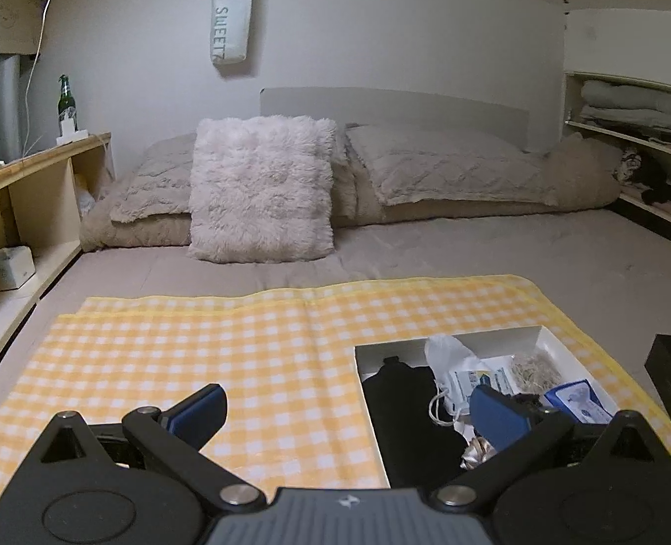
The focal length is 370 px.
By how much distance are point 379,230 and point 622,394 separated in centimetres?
76.5

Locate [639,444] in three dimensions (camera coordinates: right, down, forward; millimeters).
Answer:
(77, 42, 61)

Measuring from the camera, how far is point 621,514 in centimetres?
3.9

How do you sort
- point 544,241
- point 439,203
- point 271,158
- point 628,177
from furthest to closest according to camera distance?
point 628,177, point 439,203, point 544,241, point 271,158

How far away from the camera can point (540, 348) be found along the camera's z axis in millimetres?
526

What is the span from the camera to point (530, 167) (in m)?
1.17

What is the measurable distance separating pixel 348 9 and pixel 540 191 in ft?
3.15

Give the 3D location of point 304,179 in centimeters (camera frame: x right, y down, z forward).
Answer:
(-7.3, -22.0, 85.2)

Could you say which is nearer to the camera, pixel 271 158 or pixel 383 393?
pixel 383 393

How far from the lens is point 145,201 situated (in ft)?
2.90

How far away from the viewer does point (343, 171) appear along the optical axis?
1.05 meters

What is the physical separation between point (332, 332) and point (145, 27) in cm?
122.9

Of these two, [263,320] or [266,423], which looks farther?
[263,320]

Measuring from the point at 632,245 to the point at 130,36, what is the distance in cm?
188.1

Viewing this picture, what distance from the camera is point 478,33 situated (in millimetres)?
1214

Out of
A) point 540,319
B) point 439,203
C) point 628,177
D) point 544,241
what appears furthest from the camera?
point 628,177

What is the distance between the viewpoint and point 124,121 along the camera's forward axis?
1.09 metres

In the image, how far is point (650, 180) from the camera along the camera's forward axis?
1.14m

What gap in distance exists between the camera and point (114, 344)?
546 millimetres

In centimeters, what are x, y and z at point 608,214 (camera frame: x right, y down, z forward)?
(113.6, -27.1, 122.1)

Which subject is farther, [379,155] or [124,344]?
[379,155]

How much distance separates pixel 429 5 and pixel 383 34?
0.809 feet

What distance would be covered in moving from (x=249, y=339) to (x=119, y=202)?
2.027 feet
